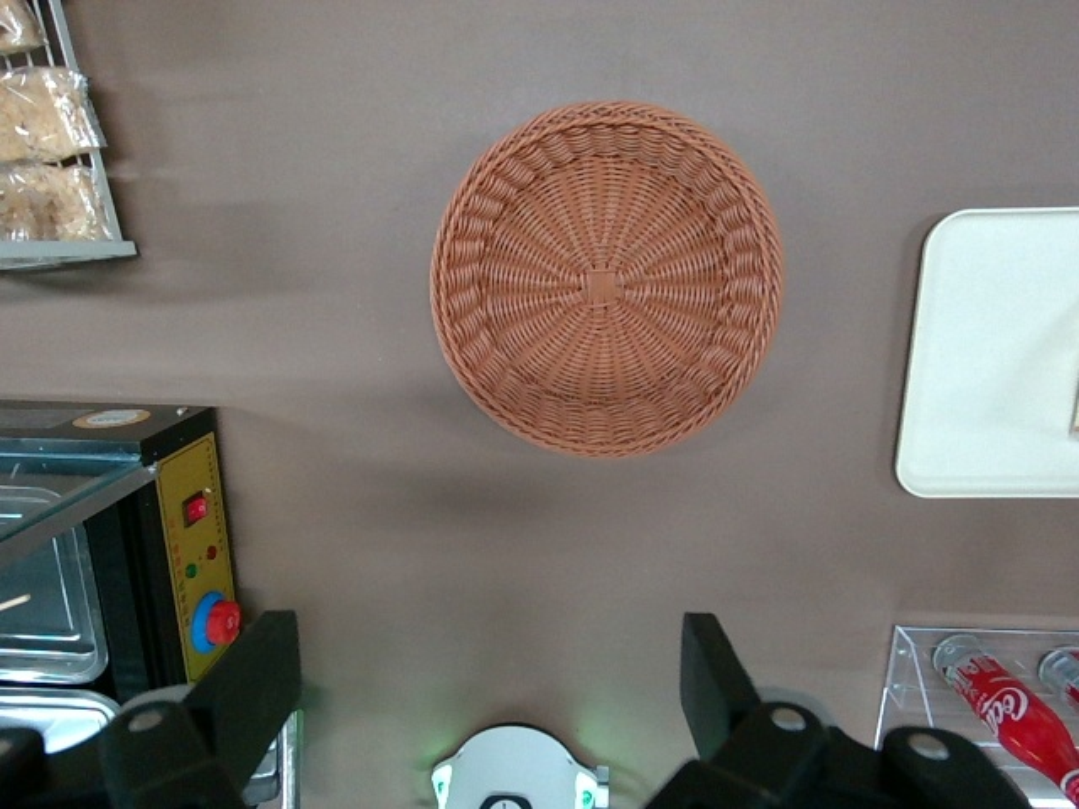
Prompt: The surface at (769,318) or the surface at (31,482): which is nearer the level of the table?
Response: surface at (769,318)

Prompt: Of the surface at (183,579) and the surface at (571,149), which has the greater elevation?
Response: surface at (183,579)

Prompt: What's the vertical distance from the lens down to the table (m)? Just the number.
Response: 0.608

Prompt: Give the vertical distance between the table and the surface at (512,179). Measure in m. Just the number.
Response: 0.032

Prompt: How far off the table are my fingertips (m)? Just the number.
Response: 0.465

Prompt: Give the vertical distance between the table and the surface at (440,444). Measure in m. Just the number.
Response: 0.000

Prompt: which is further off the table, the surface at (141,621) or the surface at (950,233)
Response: surface at (141,621)

